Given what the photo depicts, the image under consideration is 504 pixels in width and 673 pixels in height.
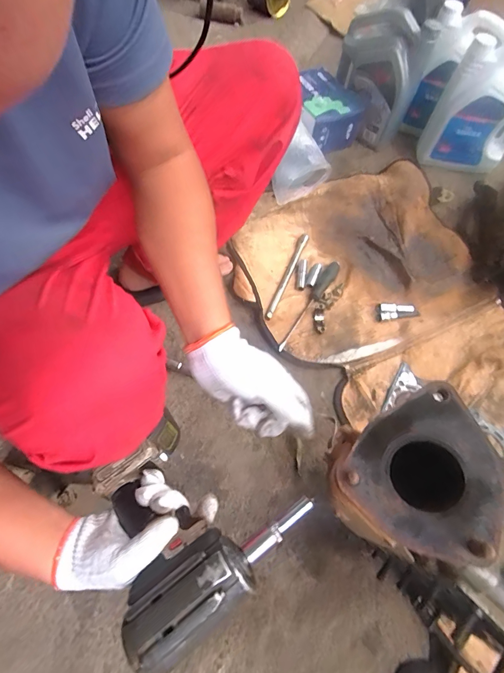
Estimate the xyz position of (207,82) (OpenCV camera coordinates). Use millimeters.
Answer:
(-59, -334, 460)

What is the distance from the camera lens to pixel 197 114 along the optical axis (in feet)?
1.57

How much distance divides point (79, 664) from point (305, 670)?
329 mm

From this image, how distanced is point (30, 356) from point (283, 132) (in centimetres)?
43.4

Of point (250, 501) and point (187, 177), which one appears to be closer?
point (187, 177)

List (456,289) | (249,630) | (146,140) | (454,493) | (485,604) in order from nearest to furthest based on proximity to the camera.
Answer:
(454,493), (485,604), (146,140), (249,630), (456,289)

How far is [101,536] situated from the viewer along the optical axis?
0.35 meters

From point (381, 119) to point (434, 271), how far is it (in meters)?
0.50

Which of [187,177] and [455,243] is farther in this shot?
[455,243]

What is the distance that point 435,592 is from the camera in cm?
36.9

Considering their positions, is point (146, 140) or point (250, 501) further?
point (250, 501)

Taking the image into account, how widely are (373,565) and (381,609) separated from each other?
0.194 ft

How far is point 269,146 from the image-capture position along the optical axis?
49.8 centimetres

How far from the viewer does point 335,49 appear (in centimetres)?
137.3

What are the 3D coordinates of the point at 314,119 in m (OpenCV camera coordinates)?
(0.169, -0.582, 0.939)

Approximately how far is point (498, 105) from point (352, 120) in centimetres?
36.3

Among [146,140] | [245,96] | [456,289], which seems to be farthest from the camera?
[456,289]

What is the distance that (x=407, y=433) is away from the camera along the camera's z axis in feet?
0.93

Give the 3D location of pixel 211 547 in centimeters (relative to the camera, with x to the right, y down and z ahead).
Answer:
(-3.7, 19.4, 32.1)

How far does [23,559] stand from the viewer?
0.33 m

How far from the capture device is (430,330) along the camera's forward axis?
0.76 metres

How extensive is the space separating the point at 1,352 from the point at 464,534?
36.1 cm

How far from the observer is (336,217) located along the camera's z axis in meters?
0.91
